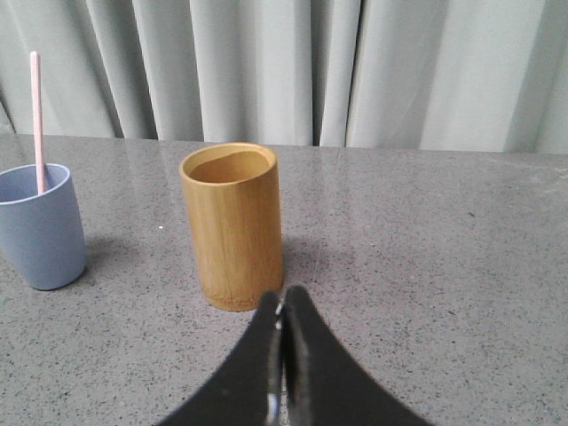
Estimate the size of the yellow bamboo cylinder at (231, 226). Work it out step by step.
Physical span: about 14.6 cm
Endpoints: (227, 144), (236, 310)
Apparent span = sqrt((236 - 227)^2 + (310 - 144)^2) = 166 px
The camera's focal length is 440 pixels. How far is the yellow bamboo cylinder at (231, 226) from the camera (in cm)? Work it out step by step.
Distance = focal length * physical span / apparent span = 440 * 14.6 / 166 = 38.7 cm
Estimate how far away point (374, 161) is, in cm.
64.7
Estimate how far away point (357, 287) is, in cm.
40.9
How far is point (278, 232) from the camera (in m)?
0.379
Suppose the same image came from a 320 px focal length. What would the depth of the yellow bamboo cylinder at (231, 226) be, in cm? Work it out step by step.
Distance = focal length * physical span / apparent span = 320 * 14.6 / 166 = 28.1 cm
